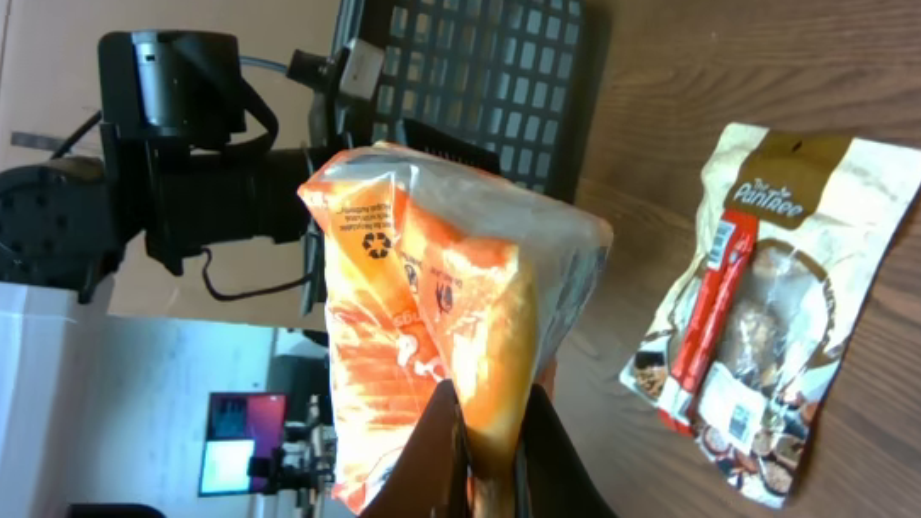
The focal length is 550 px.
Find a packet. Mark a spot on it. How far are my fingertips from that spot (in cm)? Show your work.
Where the fingertips would meet: pixel (498, 412), depth: about 9.5 cm
Packet: pixel (733, 364), depth: about 35.6 cm
Forward = object depth - fingertip depth = 35.6 - 9.5 = 26.1 cm
Right of the fingertips: about 15.2 cm
Down from the fingertips: about 6.5 cm
Straight-line distance = sqrt(forward^2 + right^2 + down^2) = sqrt(26.1^2 + 15.2^2 + 6.5^2) = 30.9 cm
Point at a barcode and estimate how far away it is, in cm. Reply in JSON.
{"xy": [726, 228], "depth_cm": 37.2}
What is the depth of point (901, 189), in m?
0.291
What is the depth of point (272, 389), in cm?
327.6
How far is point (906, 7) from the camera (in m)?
0.311
